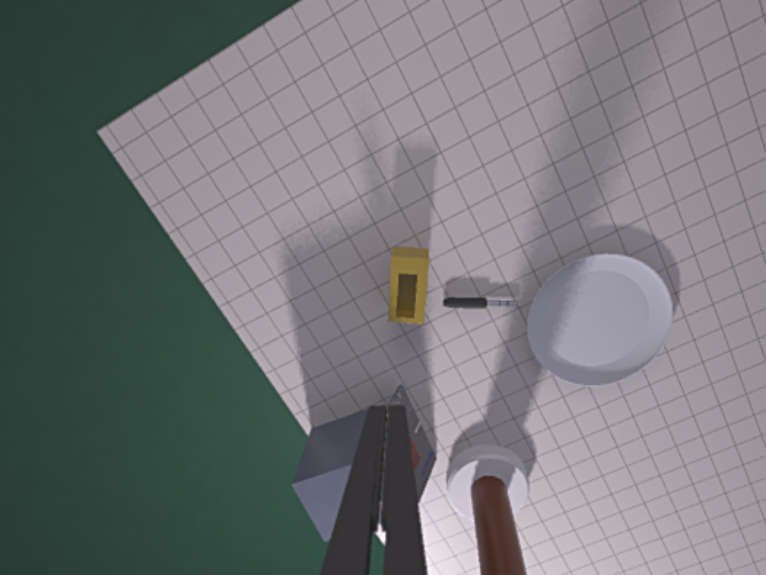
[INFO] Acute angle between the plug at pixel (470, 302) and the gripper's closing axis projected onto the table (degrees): 1
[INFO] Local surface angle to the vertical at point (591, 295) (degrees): 90
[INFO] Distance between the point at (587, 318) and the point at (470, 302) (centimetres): 12
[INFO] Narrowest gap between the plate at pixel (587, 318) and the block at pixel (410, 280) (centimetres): 10
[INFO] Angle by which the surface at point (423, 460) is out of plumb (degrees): 20
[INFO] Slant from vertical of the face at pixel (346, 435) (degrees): 0
